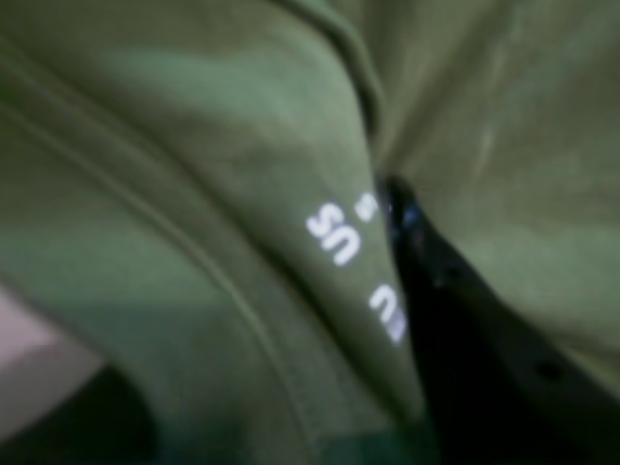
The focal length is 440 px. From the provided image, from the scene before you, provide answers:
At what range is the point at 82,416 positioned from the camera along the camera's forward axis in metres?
0.058

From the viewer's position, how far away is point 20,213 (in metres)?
0.078

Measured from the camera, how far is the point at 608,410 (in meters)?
0.053

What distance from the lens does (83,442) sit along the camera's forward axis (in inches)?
2.13

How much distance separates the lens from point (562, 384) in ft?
0.191

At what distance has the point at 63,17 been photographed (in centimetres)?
7.6

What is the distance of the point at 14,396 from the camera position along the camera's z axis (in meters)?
0.094

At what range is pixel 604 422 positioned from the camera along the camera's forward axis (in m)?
0.051

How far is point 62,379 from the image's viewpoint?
3.75 inches
